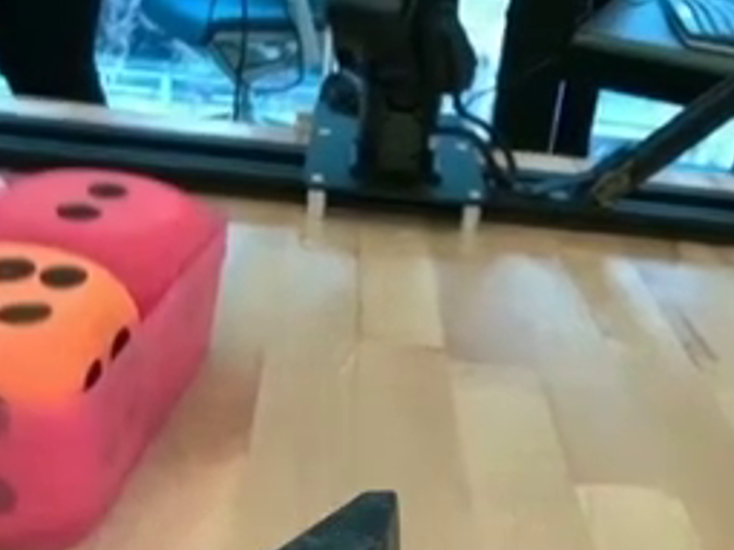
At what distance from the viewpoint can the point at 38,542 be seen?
336 millimetres

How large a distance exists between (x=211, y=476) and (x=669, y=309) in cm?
33.3

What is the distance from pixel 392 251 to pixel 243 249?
0.315ft

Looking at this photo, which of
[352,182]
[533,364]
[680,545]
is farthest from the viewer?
[352,182]

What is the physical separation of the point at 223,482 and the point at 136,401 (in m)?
0.048

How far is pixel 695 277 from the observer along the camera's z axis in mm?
644

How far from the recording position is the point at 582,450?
16.94 inches

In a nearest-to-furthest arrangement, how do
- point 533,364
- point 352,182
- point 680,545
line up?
point 680,545
point 533,364
point 352,182

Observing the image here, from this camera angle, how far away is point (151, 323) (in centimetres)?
36.9

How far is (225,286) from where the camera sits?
1.801 feet

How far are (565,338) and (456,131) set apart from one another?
0.661 feet

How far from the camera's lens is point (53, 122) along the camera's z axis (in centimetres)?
73.9

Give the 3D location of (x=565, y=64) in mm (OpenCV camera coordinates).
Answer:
(248, -258, 1161)

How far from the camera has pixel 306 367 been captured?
47.7cm

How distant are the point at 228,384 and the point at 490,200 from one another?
0.997 ft

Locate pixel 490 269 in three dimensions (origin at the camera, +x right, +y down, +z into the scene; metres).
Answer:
(0.083, -0.003, 0.614)

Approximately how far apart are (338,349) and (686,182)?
0.411 meters

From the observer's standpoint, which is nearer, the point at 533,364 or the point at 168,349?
the point at 168,349

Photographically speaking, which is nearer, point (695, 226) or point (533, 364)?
point (533, 364)

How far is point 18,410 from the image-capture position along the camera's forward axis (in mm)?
308

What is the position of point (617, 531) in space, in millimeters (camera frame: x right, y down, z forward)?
(106, 109, 378)

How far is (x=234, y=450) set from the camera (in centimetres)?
40.7
